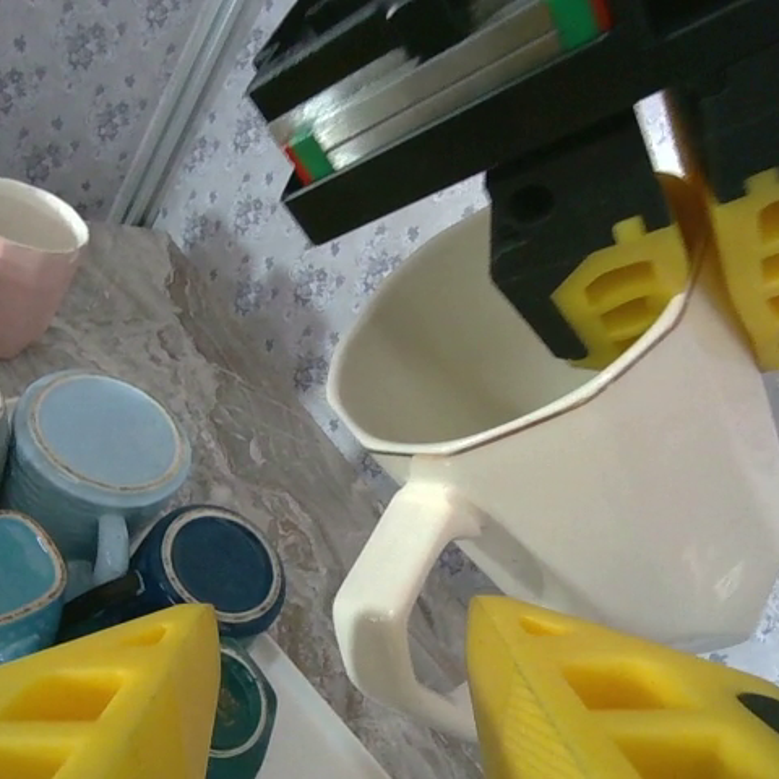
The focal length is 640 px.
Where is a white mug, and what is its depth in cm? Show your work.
Position in the image: (617, 495)
Edge pixels: (387, 508), (759, 373)
Apparent size = √((759 − 387)² + (508 − 373)²) = 396 px
Real size ≈ 7.6 cm
Distance from the camera = focal length × real size ÷ apparent size = 640 × 7.6 ÷ 396 = 12.3 cm
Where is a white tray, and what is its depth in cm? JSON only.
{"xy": [314, 745], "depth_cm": 38.8}
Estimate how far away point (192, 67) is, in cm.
67.3
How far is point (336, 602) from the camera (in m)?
0.11
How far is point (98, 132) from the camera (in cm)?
67.6
